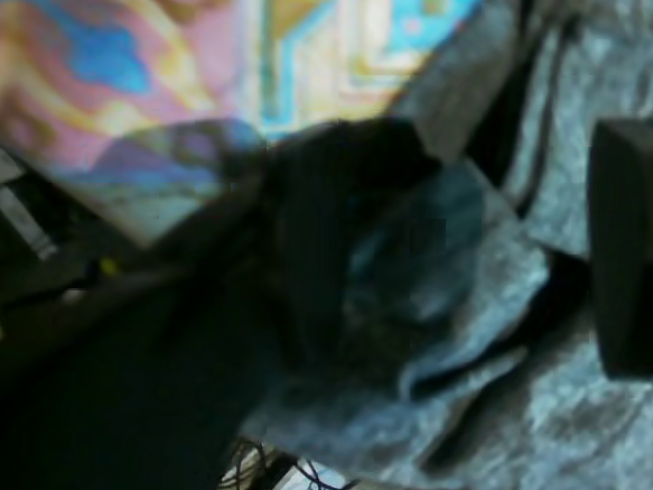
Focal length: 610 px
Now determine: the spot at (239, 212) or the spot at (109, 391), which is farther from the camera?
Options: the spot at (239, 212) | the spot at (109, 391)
the spot at (239, 212)
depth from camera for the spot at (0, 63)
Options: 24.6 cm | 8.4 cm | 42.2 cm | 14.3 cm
14.3 cm
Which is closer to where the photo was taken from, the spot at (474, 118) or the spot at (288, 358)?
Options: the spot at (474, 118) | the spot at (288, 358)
the spot at (288, 358)
